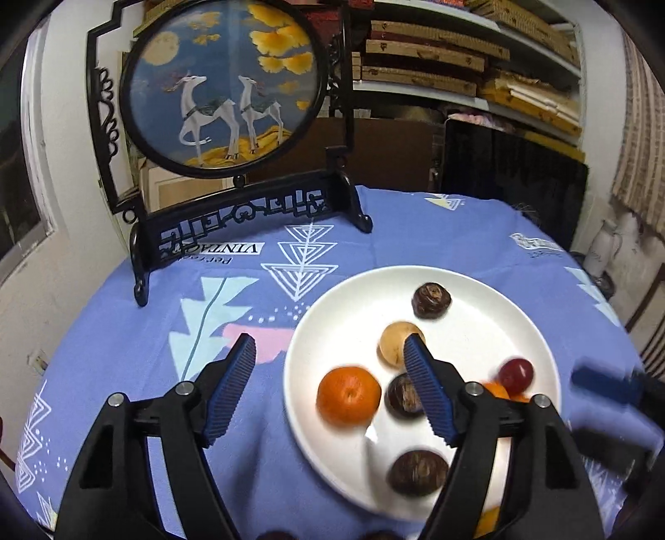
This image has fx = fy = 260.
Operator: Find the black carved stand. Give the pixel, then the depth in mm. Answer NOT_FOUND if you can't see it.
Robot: (232, 216), 376 mm
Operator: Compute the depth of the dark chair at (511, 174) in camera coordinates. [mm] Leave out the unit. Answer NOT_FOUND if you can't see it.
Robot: 881
